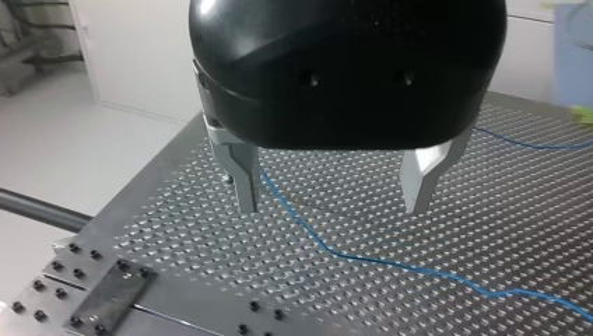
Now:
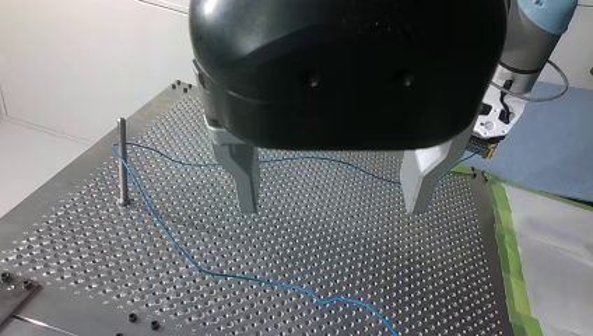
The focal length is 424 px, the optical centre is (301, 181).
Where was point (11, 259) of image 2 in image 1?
[124, 245]
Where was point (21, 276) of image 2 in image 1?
[136, 263]
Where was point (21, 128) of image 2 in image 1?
[114, 110]
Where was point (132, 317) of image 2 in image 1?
[253, 305]
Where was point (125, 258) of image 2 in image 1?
[238, 240]
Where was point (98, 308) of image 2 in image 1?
[217, 296]
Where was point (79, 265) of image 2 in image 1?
[192, 249]
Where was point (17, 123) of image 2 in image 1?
[110, 107]
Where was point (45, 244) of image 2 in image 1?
[156, 227]
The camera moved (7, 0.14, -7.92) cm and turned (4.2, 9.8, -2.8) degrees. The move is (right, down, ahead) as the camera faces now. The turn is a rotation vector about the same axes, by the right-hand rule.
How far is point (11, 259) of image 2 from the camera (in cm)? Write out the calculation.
Same point in image 1: (124, 245)
Lens distortion: small
Corrected for the turn = (124, 245) rotated by (-4.2, -9.8, 2.8) degrees = (24, 273)
Parallax in y = 273 − 259 = 14 px
Pixels from centre = 273 − 181 = 92 px
Depth = (focal length × move down − pixels from centre × move ahead) ÷ parallax = (424 × 0.14 − 92 × (-7.92)) ÷ 14 = (59.36 − (-728.64)) ÷ 14 = 788 ÷ 14 = 56.3 cm
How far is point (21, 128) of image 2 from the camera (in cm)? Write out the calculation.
Same point in image 1: (114, 110)
Lens distortion: small
Corrected for the turn = (114, 110) rotated by (-4.2, -9.8, 2.8) degrees = (25, 125)
Parallax in x = 25 − 21 = 4 px, too small to triangulate
Depth by eye ≈ 188.9 cm
